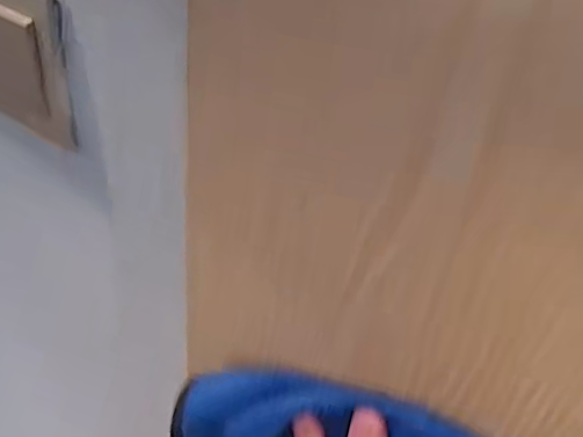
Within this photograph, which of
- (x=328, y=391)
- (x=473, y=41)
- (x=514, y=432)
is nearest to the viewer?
(x=473, y=41)

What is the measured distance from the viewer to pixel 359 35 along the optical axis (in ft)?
0.689

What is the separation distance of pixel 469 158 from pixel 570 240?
0.039 meters

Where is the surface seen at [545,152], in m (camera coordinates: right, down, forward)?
(0.071, -0.018, 0.197)

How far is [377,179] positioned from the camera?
0.230 meters

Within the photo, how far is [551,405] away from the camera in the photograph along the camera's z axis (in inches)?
9.69

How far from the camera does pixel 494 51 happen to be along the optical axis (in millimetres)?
189

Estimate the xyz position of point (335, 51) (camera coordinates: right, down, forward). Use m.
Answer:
(0.013, -0.053, 0.218)

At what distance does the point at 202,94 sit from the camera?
0.836 ft

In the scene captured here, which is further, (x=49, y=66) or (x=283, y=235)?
(x=49, y=66)

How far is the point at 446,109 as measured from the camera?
0.672 ft

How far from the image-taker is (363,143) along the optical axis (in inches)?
8.95

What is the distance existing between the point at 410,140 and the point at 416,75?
0.070 feet

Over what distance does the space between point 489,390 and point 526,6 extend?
0.147m

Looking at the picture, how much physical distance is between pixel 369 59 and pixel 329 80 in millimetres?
17

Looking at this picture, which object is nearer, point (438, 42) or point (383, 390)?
point (438, 42)

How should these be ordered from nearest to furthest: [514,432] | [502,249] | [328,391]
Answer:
[502,249] → [514,432] → [328,391]

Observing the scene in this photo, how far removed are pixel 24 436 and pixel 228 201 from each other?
1420 millimetres

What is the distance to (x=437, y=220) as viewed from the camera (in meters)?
0.228

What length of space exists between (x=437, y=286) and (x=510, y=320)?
0.088 feet

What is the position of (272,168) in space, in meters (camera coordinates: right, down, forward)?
(-0.008, -0.019, 0.257)

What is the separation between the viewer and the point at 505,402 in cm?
25.9
